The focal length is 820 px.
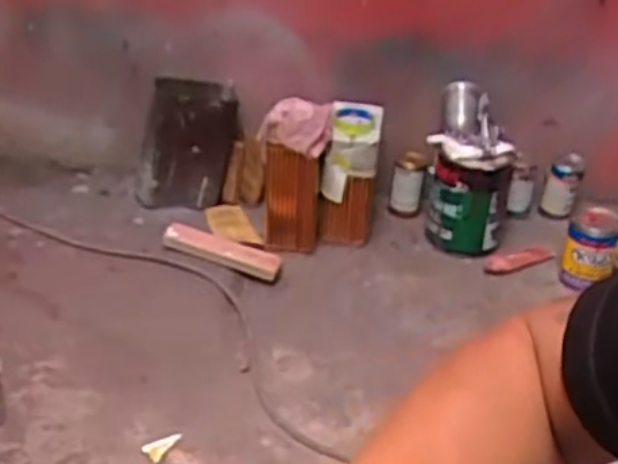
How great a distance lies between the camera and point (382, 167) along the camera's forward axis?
1.685m

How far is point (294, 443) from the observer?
1.151 meters

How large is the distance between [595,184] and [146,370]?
102.6cm

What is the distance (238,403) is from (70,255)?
19.47 inches

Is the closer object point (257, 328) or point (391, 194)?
point (257, 328)

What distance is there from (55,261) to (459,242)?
76.7cm

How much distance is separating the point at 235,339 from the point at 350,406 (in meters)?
0.244

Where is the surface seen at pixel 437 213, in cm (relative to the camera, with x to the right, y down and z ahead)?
(25.5, -3.6, 162.2)

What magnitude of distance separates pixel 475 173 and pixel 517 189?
15.0cm

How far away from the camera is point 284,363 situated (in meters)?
1.327

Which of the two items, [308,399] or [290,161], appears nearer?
[308,399]

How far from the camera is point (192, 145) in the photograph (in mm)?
1644

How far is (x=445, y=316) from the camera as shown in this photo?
146.4 centimetres

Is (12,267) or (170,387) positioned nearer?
(170,387)

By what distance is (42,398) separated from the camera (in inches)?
46.76

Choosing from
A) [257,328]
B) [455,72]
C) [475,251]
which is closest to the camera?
[257,328]

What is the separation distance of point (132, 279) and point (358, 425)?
50.5 cm

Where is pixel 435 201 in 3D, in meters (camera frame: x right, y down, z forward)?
(0.248, -0.060, 1.613)

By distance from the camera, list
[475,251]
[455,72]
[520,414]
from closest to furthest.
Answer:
[520,414], [475,251], [455,72]

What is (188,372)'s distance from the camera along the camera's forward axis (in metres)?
1.257

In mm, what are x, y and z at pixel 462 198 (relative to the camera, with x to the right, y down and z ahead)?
(299, -65, 1603)

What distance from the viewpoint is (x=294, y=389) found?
4.138 feet

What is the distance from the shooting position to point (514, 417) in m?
0.405
